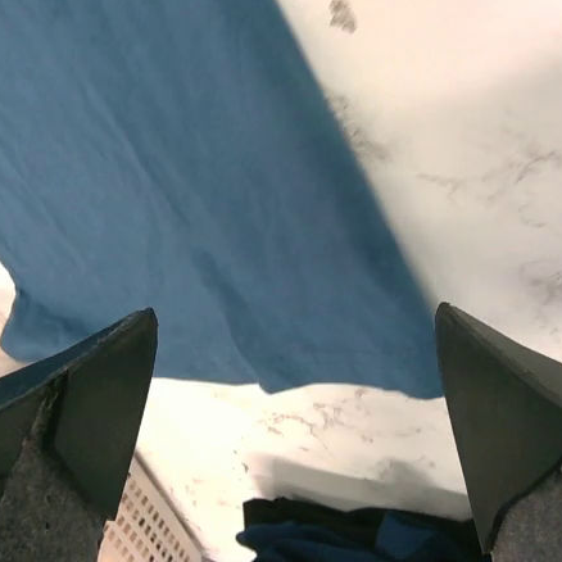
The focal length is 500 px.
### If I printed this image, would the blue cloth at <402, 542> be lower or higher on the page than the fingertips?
Lower

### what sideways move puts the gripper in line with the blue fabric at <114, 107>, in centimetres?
Left: 8.5 cm

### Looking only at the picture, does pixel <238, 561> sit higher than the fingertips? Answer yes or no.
No

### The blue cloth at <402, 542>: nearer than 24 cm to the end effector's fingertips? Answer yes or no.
Yes

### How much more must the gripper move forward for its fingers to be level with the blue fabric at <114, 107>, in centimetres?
12.4 cm

